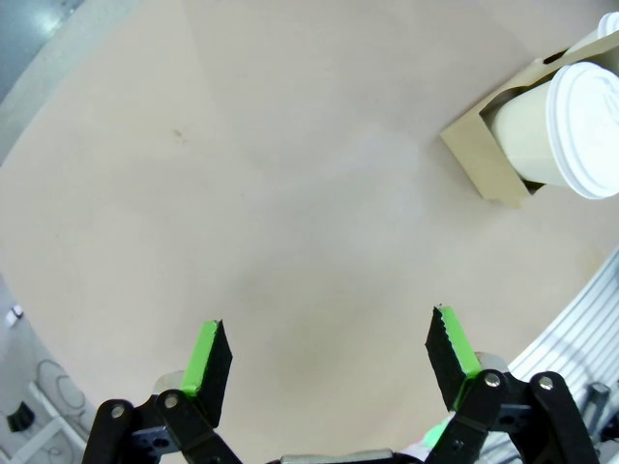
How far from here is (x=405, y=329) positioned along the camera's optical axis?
34.7 cm

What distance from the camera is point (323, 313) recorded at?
34.6cm

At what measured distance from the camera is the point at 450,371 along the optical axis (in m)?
0.108

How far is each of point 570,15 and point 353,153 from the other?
39.0 centimetres

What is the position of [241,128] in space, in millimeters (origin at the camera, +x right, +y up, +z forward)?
(-67, 108, 333)

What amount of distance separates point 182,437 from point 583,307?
48.8 centimetres

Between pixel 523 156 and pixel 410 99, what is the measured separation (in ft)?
0.502

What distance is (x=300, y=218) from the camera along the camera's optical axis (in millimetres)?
339

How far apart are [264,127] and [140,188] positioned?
0.145m

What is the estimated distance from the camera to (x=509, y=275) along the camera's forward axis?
342 mm

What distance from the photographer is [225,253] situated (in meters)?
0.342

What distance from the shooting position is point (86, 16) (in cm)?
104.6

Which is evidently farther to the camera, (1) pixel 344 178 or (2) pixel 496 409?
(1) pixel 344 178

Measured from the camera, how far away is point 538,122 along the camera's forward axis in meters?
0.177

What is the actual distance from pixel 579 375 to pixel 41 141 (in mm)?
792

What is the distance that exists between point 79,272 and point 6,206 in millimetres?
160

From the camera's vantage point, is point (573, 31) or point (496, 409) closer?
point (496, 409)

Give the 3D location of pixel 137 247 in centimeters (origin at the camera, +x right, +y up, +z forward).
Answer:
(-18.2, -1.2, 34.3)

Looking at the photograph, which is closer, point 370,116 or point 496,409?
point 496,409

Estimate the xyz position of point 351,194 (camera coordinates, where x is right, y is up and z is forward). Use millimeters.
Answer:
(41, 41, 337)

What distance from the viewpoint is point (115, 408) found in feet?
0.278
